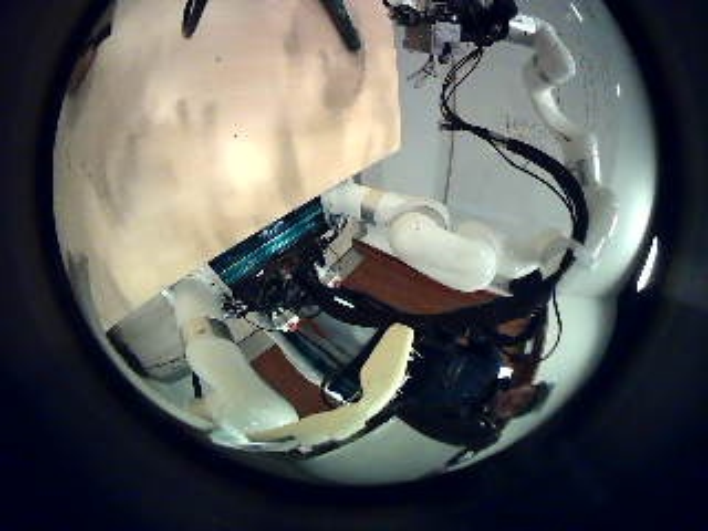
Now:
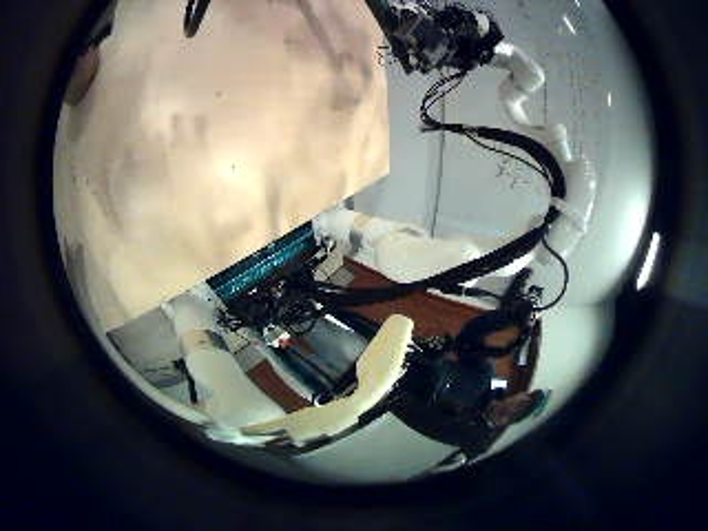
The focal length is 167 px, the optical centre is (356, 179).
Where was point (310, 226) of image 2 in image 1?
[319, 203]
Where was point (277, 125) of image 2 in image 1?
[282, 94]
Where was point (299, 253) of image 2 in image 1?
[307, 232]
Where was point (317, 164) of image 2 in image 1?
[326, 138]
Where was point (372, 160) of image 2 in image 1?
[384, 136]
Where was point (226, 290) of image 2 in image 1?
[231, 273]
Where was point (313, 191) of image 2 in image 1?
[322, 166]
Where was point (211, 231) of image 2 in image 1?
[214, 213]
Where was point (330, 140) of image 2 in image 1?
[340, 112]
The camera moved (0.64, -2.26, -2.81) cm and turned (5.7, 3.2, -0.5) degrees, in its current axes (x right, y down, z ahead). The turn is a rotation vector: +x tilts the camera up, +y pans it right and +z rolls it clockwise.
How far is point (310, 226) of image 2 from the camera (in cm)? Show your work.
Same point in image 1: (319, 203)
Lens distortion: small
Without the rotation = (319, 203) rotated by (-5.7, -3.2, 0.5) degrees = (308, 220)
Disparity in y = 220 - 226 = -6 px, too small to triangulate
Depth by eye ~ 48.1 cm
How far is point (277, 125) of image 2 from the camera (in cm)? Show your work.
Same point in image 1: (282, 94)
Lens distortion: too large to triangulate
Depth by eye ~ 31.2 cm
